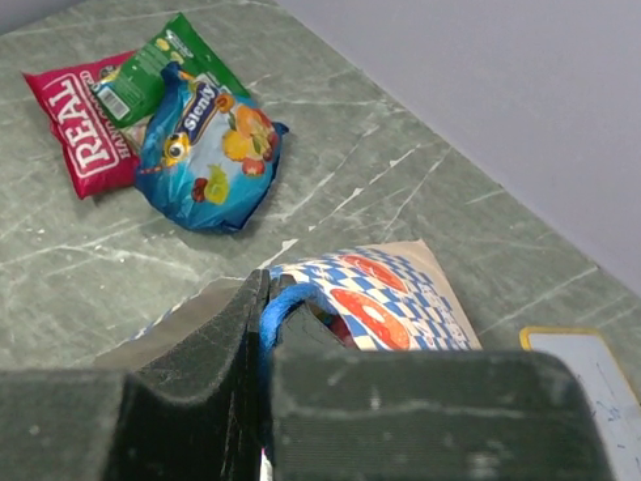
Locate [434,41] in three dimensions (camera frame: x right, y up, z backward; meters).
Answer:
(0.147, 0.257, -0.659)

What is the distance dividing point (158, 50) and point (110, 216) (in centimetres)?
21.2

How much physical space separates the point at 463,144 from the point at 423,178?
0.086m

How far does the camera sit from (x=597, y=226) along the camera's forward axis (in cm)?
65.3

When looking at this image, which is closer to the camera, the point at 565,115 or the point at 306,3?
the point at 565,115

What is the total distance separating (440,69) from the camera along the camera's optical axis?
67.9 cm

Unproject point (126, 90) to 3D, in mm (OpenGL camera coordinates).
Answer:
(-226, 174, -578)

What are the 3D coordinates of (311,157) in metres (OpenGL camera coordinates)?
(-0.012, 0.110, -0.675)

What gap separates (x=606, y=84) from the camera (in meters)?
0.543

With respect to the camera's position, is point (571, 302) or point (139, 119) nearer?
point (139, 119)

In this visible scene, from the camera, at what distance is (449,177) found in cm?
69.9

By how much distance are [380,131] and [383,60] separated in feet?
0.354

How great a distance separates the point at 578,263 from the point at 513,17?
12.40 inches

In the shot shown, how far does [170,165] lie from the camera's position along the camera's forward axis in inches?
21.93

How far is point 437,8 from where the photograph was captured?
0.629m

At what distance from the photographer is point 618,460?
1.580 ft

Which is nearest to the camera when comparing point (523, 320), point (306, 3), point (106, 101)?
point (106, 101)

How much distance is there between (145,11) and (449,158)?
0.502 metres

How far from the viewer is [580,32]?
52.9 cm

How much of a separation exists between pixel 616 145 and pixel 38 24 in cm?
77.2

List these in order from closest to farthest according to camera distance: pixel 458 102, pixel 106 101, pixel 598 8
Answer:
1. pixel 598 8
2. pixel 106 101
3. pixel 458 102

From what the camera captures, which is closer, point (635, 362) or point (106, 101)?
point (106, 101)

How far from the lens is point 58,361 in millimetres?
501
